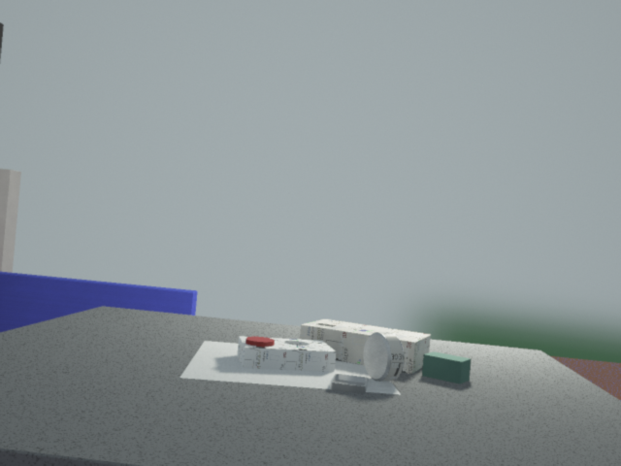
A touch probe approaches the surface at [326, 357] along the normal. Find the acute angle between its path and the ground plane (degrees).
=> Approximately 0 deg
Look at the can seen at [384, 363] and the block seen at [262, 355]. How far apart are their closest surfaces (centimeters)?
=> Approximately 5.0 cm
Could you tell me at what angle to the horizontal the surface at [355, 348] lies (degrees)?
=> Approximately 90 deg
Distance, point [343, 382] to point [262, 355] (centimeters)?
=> Approximately 15.9 cm
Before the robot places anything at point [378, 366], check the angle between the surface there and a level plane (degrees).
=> Approximately 90 deg
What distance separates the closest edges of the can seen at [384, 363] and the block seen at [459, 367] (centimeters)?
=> Approximately 9.0 cm
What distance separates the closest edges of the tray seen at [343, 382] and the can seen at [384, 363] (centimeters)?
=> Approximately 2.8 cm
